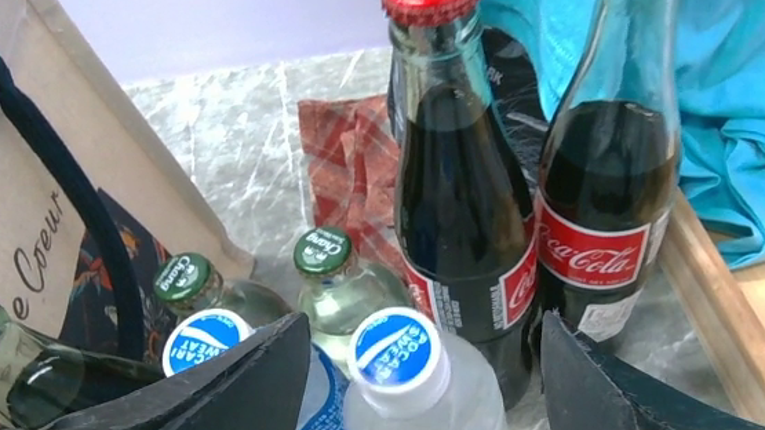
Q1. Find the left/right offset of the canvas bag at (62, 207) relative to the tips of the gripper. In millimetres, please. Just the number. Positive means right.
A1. -178

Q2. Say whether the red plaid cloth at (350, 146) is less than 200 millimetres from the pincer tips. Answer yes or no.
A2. No.

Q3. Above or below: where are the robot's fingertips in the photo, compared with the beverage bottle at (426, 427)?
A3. Above.

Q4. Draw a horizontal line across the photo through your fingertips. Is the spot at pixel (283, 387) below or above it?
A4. Below.

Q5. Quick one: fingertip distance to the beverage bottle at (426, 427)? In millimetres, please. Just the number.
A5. 57

